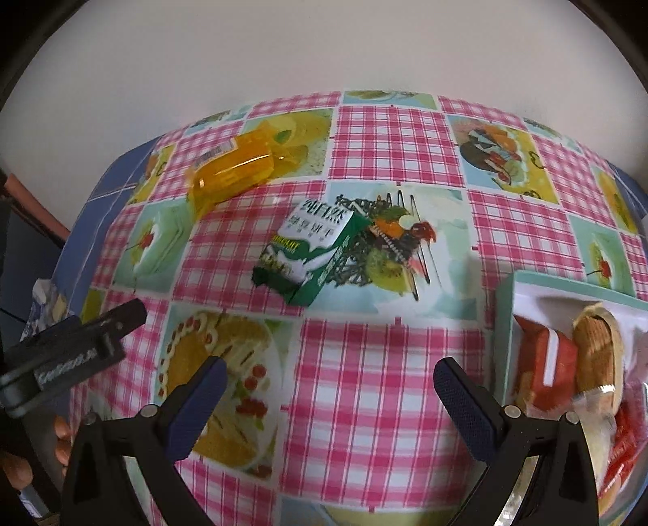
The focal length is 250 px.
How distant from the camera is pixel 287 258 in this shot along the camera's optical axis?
154 mm

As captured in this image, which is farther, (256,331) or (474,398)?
(256,331)

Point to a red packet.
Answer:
(542, 364)

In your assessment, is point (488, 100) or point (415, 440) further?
point (488, 100)

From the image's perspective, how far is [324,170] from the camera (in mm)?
213

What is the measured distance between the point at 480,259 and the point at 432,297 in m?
0.052

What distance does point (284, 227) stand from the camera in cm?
16.5

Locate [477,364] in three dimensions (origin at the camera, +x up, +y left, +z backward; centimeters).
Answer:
(-5.1, -9.6, -13.4)

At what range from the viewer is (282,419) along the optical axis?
141 mm

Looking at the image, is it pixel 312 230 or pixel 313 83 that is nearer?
pixel 312 230

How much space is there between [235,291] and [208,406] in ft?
0.364

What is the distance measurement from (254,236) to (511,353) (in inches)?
8.34

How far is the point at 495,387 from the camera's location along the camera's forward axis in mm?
113

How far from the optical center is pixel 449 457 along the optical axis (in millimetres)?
114

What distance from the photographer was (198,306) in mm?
181

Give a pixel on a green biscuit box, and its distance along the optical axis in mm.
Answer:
(308, 255), 152 mm

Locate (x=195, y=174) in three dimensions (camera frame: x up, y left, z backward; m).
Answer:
(0.098, 0.119, -0.184)

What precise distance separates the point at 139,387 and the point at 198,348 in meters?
0.081

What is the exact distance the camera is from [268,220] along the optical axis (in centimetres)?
20.2

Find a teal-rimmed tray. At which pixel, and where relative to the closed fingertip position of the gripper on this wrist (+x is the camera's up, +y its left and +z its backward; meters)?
[506, 323], offset (0.014, -0.102, 0.012)
